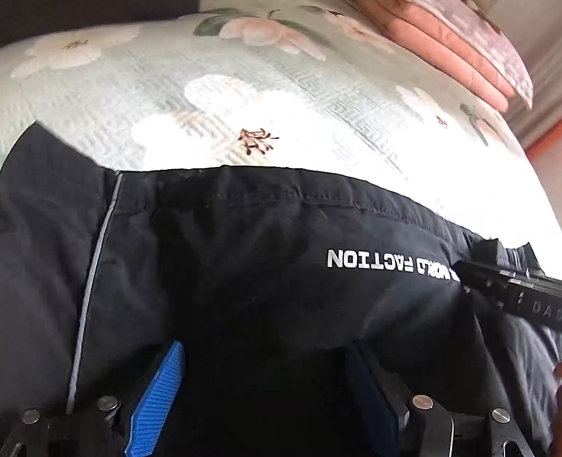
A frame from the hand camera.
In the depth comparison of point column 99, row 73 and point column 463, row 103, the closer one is point column 99, row 73.
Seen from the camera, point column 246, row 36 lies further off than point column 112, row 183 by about 9.7 in.
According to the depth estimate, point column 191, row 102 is 10.4 in from the camera.
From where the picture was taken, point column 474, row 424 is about 2.3 in away.
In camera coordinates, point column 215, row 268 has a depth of 5.0 in.
